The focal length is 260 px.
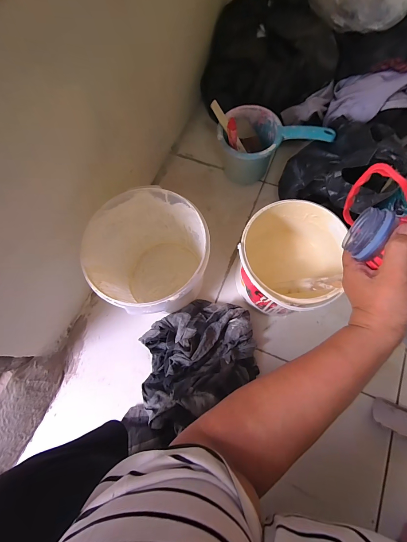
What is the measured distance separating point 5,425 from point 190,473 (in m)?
0.461

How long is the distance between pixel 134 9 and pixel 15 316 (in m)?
0.613

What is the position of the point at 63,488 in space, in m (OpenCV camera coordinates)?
(-0.157, 0.244, 0.288)

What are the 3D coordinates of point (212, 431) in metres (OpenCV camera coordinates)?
(0.008, 0.149, 0.240)

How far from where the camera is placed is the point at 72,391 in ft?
1.714

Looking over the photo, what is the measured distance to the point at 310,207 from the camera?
17.57 inches

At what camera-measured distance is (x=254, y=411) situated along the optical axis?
0.789 feet

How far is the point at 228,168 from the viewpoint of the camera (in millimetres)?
645

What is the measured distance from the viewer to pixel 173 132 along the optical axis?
665 mm

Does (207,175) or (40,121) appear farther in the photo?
(207,175)

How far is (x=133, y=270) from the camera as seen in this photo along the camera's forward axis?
610 millimetres

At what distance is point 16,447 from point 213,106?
77.2 centimetres

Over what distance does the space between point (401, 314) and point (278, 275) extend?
296mm

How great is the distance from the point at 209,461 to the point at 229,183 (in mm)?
598

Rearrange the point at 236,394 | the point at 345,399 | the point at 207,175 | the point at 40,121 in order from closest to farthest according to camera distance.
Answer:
the point at 345,399, the point at 236,394, the point at 40,121, the point at 207,175

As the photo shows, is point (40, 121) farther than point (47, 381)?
No

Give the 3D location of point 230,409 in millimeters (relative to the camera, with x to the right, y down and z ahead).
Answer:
(26, 135, 251)

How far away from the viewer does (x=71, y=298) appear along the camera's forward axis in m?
0.550

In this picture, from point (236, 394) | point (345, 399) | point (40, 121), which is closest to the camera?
point (345, 399)

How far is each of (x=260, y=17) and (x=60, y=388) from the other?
0.919 m

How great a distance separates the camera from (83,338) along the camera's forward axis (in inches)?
21.84

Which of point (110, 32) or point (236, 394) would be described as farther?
point (110, 32)

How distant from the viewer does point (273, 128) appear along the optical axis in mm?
575
